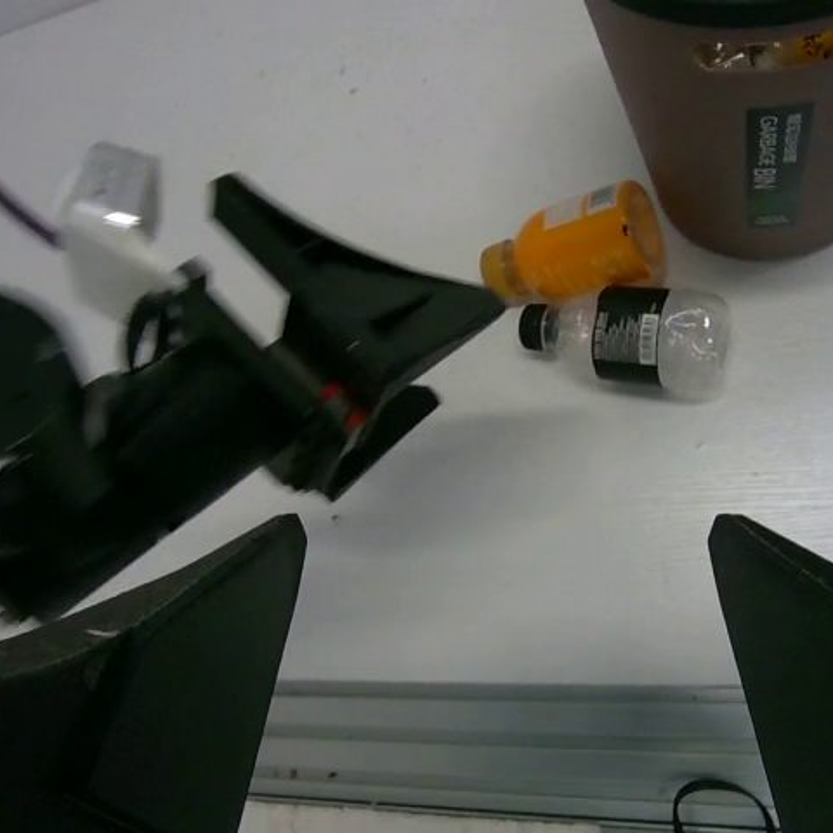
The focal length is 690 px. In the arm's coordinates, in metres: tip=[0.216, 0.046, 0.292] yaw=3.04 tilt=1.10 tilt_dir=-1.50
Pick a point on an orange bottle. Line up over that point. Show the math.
Orange bottle: at (599, 238)
Where the gripper would land: (668, 562)
Offset right in the picture ≈ -0.022 m
Offset up in the picture ≈ 0.196 m
Picture right, in the arm's axes = (cos(yaw), sin(yaw)) = (cos(3.04), sin(3.04)) = (-0.995, 0.101)
Picture up, in the arm's axes = (-sin(yaw), cos(yaw)) = (-0.101, -0.995)
Move = offset right · picture right + offset up · picture up = -0.022 · (-0.995, 0.101) + 0.196 · (-0.101, -0.995) = (0.002, -0.197) m
New position = tip + move = (0.216, 0.046) + (0.002, -0.197) = (0.218, -0.151) m
Length of the move = √(0.002² + (-0.197)²) = 0.197 m
Lined up before the move (within 0.02 m)? 0.197 ≥ 0.02, so no
